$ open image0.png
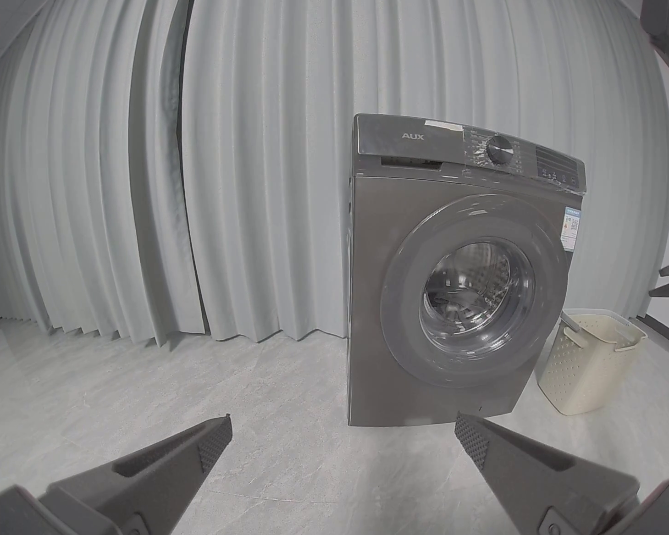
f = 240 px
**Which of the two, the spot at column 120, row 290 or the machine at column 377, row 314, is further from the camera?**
the spot at column 120, row 290

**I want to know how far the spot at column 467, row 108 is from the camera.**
around 85.2 centimeters

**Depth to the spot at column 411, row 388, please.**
around 58.5 centimeters

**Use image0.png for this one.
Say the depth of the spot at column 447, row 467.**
around 48.7 centimeters

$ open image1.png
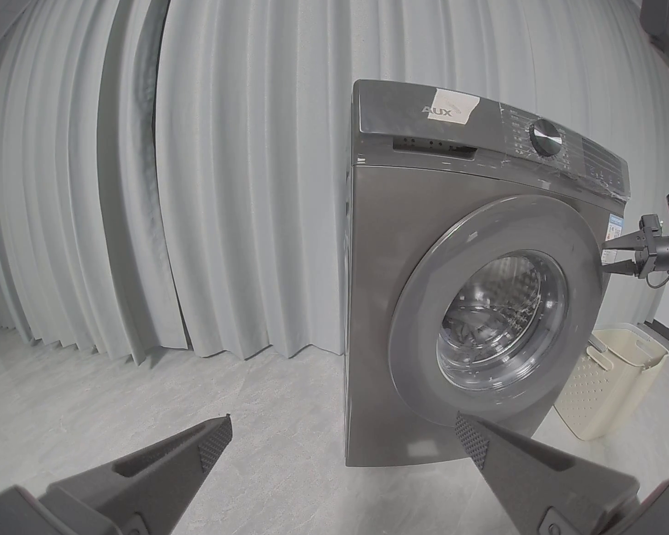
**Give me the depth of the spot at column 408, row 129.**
around 28.2 centimeters

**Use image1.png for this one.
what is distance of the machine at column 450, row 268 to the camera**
around 32.1 centimeters

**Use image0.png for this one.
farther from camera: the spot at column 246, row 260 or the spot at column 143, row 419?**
the spot at column 246, row 260

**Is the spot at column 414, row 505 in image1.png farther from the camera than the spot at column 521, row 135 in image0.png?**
no

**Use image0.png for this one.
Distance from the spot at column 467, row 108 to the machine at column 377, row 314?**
around 98.3 centimeters

